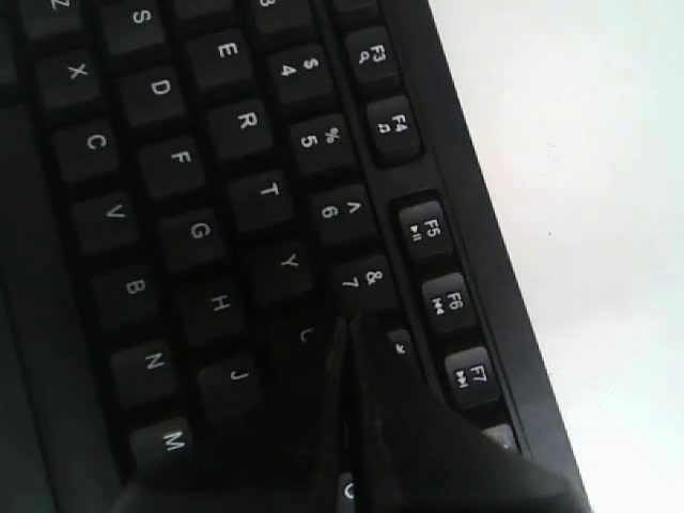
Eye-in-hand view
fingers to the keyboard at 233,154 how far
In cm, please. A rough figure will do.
roughly 6 cm
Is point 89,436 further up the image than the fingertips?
no
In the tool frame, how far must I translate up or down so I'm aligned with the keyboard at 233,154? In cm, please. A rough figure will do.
up 5 cm
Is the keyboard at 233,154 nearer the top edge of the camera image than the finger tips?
yes
